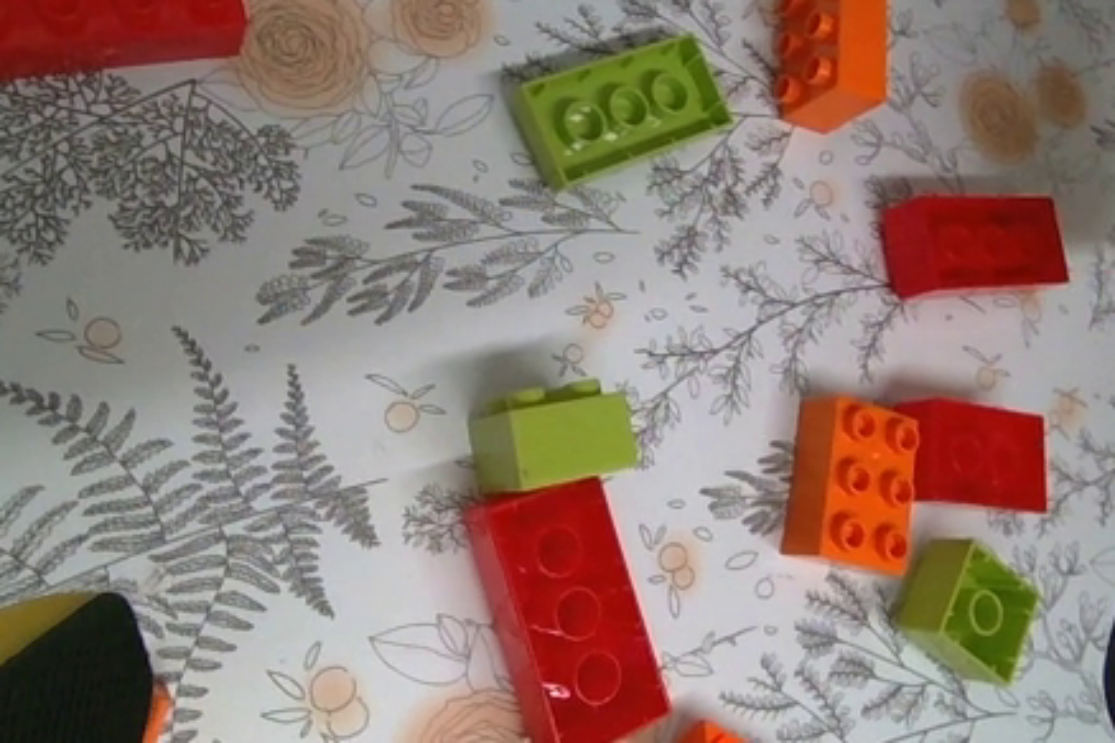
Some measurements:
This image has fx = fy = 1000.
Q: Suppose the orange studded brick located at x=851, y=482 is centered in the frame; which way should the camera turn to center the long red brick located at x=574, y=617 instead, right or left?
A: Left.
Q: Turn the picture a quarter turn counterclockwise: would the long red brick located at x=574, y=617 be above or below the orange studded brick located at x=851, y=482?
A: Below.
